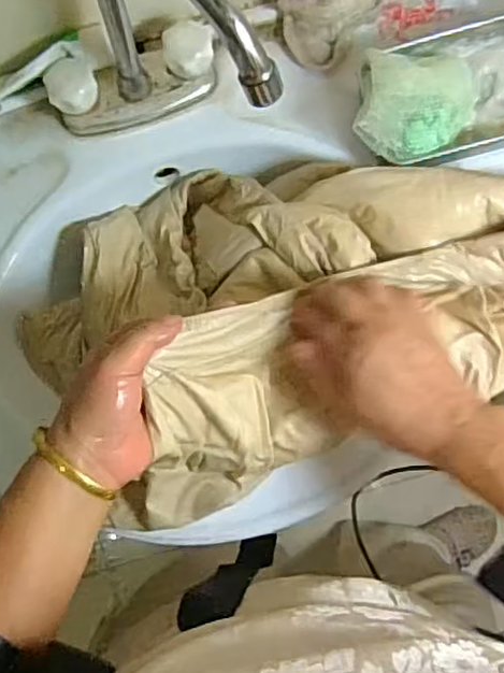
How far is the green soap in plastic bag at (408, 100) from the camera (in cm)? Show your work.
Edges: (356, 114), (476, 114)
Actual span ≈ 9.3 cm
Apparent span = 476 - 356 = 120 px
Focal length ≈ 680 px
Depth = focal length * actual span / apparent span = 680 * 9.3 / 120 = 52.7 cm
